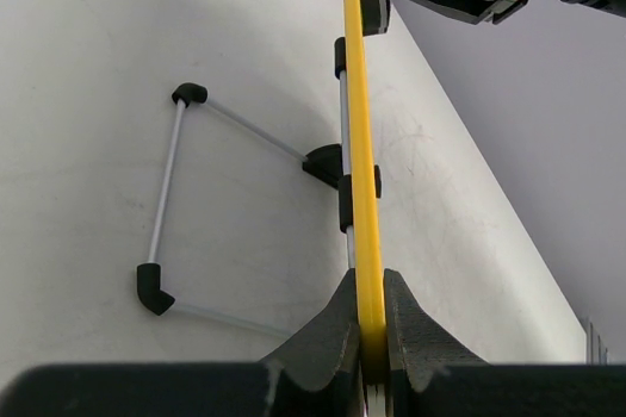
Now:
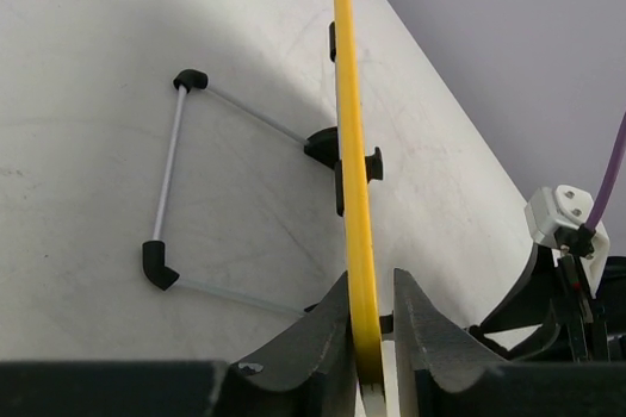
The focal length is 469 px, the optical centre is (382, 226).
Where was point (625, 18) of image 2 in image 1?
out of view
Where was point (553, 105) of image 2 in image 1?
[589, 193]
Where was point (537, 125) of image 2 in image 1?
[572, 210]
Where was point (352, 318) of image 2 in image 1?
on the gripper
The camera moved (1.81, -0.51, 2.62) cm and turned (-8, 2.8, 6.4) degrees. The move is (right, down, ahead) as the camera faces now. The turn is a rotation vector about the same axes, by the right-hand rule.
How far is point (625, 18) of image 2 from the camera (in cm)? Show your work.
Same point in image 1: out of view, so can't triangulate
Estimated depth ≈ 66.8 cm
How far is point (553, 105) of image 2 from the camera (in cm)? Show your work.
Same point in image 1: (589, 193)
Lens distortion: small
Without the rotation = (589, 193) rotated by (8, -2.8, -6.4) degrees = (558, 106)
Disparity in x = 558 − 553 = 5 px, too small to triangulate
Estimated depth ≈ 75.5 cm
